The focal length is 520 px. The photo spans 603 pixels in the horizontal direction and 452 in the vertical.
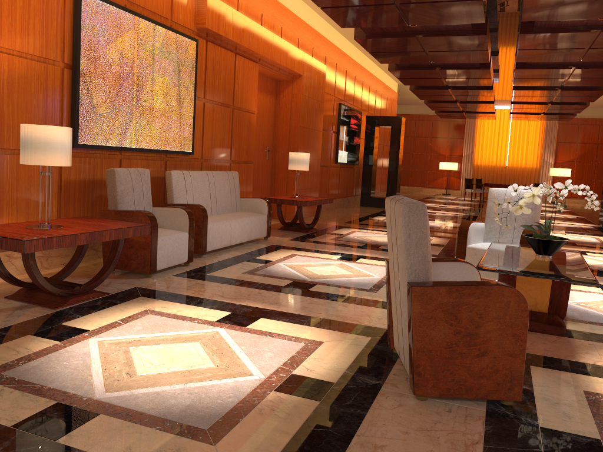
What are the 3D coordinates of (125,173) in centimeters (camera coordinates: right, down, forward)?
(-167, -30, 496)

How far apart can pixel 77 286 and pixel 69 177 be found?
1441mm

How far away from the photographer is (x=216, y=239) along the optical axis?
235 inches

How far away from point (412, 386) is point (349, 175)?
11472mm

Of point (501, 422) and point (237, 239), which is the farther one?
point (237, 239)

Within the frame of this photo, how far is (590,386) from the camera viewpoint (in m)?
2.82

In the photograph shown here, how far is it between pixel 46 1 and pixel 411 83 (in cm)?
1028

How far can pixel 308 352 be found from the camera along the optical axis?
10.1 feet

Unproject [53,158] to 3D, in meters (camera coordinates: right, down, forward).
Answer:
(-1.73, -0.32, 3.64)

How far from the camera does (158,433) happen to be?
210 cm

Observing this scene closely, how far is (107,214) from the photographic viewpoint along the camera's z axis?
15.7ft

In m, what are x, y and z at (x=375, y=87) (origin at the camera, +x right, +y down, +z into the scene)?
(2.26, -3.58, 15.87)

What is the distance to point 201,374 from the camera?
2.69 meters

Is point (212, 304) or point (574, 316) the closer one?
point (212, 304)

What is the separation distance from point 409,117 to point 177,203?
2086cm

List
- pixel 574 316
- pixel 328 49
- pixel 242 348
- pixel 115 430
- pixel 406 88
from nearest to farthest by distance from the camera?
1. pixel 115 430
2. pixel 242 348
3. pixel 574 316
4. pixel 328 49
5. pixel 406 88

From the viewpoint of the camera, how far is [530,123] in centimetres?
2331

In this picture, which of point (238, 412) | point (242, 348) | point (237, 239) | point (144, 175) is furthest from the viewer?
point (237, 239)

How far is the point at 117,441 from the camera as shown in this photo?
79.5 inches

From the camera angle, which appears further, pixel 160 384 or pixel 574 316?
pixel 574 316

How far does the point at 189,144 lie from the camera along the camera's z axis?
6604 mm

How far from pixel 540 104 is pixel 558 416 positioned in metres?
15.2

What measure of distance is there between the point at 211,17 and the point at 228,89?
1132 mm
